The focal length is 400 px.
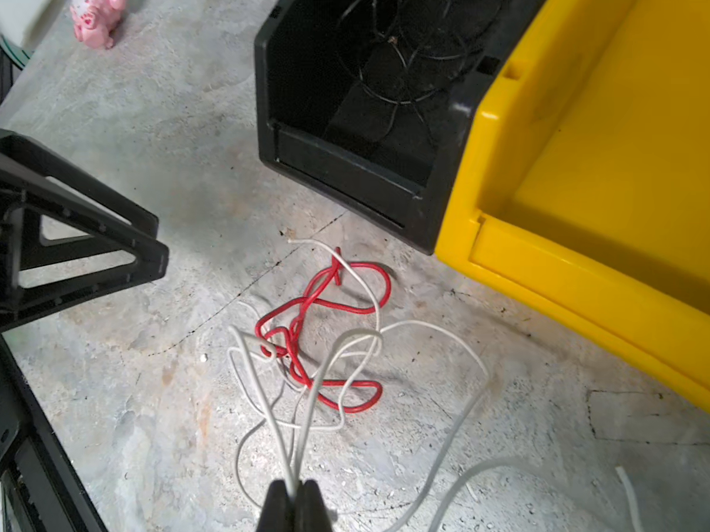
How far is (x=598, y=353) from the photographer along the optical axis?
191mm

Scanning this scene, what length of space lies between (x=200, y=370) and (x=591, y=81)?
263mm

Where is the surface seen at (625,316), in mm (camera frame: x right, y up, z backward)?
(93, -17, -158)

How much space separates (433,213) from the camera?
0.181 meters

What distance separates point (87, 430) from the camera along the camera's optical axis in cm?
25.8

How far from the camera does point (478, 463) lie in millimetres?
191

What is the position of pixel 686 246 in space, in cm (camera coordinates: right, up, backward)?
(13.6, 0.7, -19.1)

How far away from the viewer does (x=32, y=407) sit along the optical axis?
0.912ft

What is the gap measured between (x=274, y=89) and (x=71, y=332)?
24.5 cm

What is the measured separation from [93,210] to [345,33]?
0.170 m

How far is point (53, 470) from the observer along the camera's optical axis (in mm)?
258

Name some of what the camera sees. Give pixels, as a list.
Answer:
- cables (312, 355)

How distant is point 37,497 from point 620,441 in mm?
357

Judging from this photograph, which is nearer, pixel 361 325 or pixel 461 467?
pixel 461 467

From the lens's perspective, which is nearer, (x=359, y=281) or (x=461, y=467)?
(x=461, y=467)

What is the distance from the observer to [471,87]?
0.154 metres

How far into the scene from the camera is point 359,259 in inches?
9.25

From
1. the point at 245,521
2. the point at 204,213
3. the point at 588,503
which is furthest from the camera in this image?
the point at 204,213
